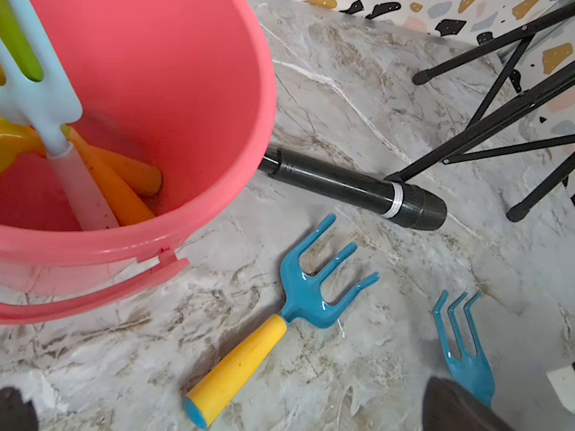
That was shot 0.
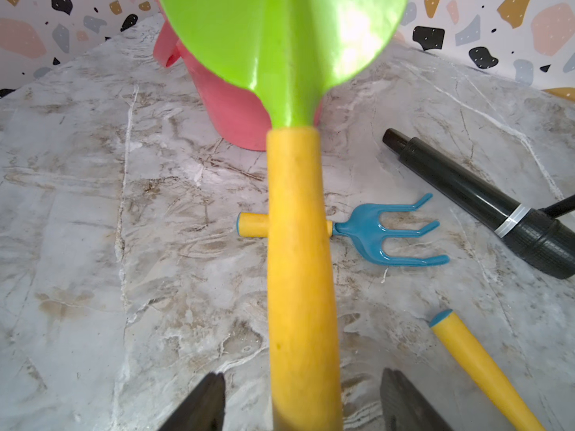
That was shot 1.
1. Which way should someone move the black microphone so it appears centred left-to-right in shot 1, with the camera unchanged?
left
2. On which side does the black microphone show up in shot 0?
right
